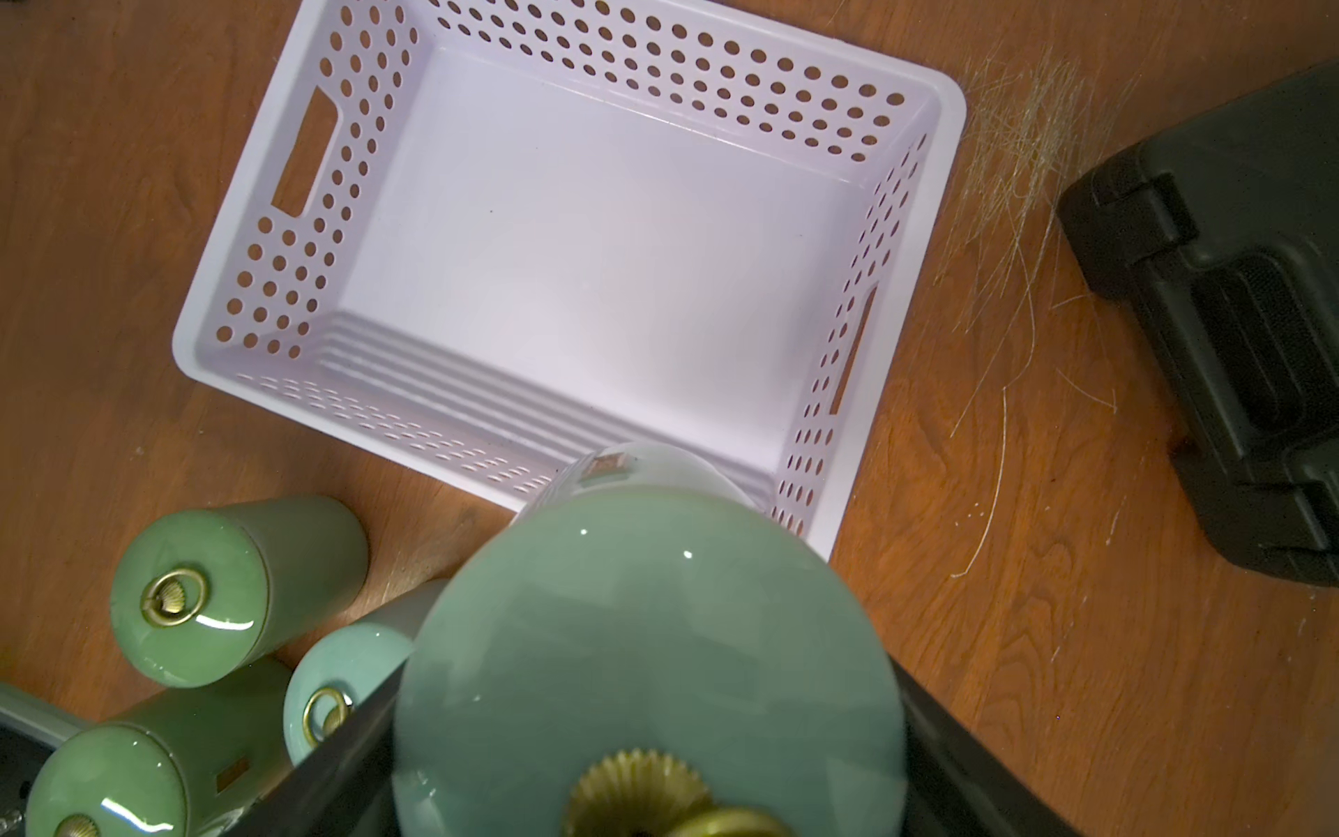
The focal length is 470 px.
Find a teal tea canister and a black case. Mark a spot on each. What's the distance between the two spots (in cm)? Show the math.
Teal tea canister: at (230, 579), depth ≈ 22.6 cm
Black case: at (1201, 222), depth ≈ 22.8 cm
Difference in the image plane ≈ 49.8 cm
Depth difference = 22.8 - 22.6 = 0.2 cm
Distance = √(difference in the image plane² + depth difference²) = √(49.8² + 0.2²) = 49.8 cm
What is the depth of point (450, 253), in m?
0.312
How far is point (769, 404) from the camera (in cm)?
29.5
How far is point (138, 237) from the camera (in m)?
0.325
